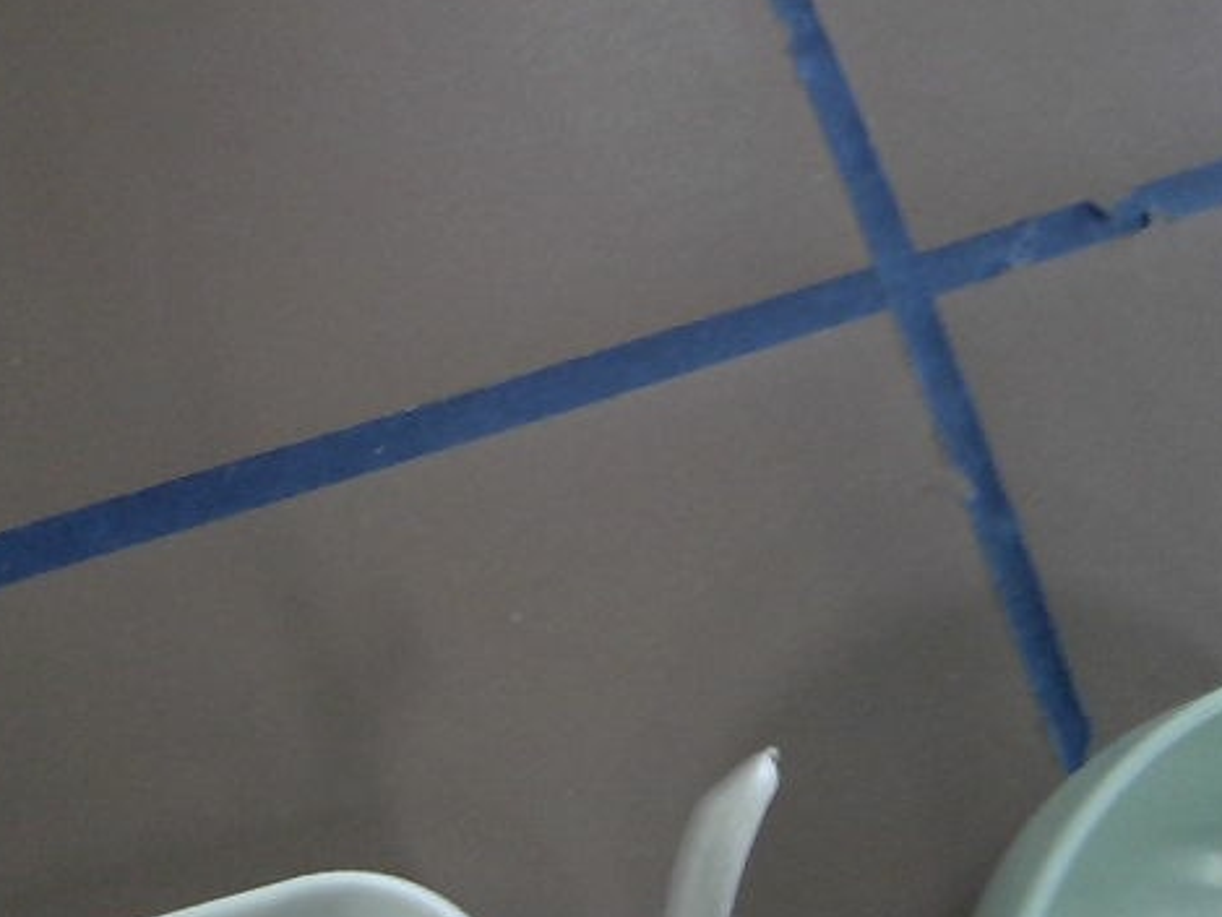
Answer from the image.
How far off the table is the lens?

9.2 inches

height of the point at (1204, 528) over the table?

0.0 inches

